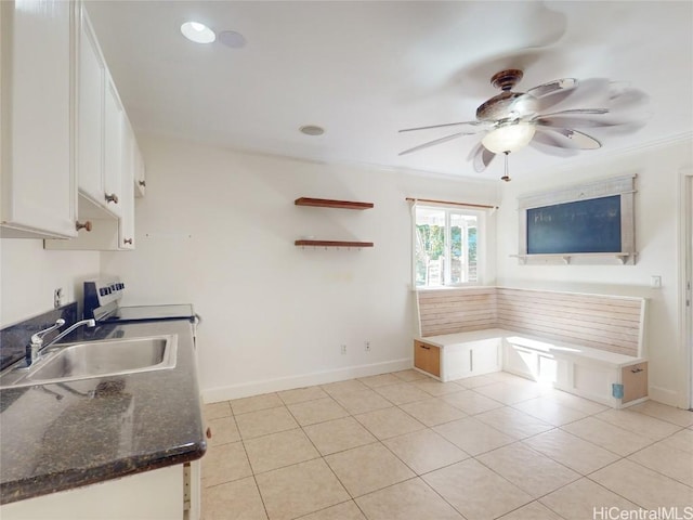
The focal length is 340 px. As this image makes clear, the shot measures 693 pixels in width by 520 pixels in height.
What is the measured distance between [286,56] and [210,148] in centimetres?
167

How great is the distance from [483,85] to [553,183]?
8.39 feet

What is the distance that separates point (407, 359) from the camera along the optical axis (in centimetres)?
428

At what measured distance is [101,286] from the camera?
89.0 inches

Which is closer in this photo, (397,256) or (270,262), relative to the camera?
(270,262)

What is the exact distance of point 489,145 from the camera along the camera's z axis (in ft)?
7.30

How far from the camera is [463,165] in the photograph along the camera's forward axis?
13.3 feet

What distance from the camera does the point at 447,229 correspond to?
4.68m

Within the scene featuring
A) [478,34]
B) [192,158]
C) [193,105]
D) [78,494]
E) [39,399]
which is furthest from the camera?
[192,158]

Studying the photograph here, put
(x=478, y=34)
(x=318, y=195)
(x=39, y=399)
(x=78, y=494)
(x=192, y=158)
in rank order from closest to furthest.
(x=78, y=494) < (x=39, y=399) < (x=478, y=34) < (x=192, y=158) < (x=318, y=195)

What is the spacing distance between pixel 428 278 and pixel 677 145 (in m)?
2.75

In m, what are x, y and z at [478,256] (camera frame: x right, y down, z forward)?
(1.89, -0.05, 4.91)

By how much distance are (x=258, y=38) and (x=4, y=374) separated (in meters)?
1.84

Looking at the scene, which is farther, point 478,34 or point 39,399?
point 478,34

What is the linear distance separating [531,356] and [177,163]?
421 centimetres

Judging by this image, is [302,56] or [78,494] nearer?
[78,494]

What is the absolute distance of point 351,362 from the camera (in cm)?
396

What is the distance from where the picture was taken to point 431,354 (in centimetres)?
396

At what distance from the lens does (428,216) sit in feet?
15.1

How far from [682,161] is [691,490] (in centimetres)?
271

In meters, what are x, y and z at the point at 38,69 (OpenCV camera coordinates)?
(-0.74, -0.46, 0.82)

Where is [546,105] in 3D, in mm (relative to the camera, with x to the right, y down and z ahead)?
(1111, -858, 1896)

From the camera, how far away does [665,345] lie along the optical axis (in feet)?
10.6
